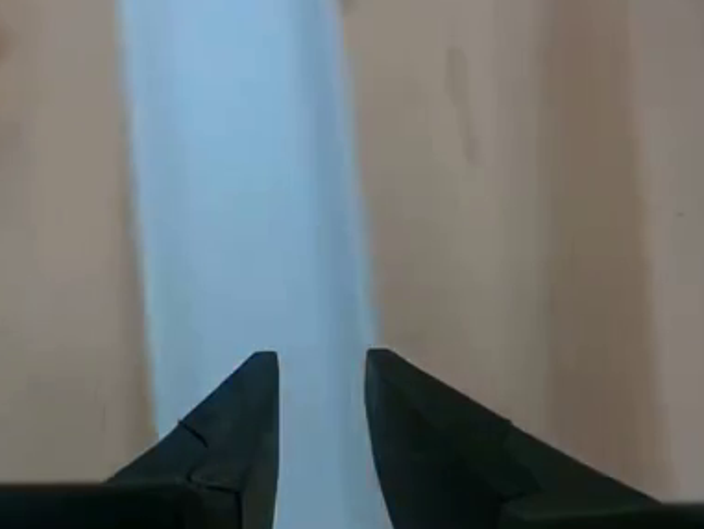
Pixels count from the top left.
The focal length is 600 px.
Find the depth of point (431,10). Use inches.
around 6.3 inches

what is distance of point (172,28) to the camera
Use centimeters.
around 14.5 centimeters

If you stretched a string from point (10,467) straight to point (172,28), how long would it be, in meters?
around 0.112 meters

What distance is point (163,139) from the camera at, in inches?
around 5.6 inches

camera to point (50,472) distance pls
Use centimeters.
around 12.8 centimeters

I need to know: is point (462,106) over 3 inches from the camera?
yep

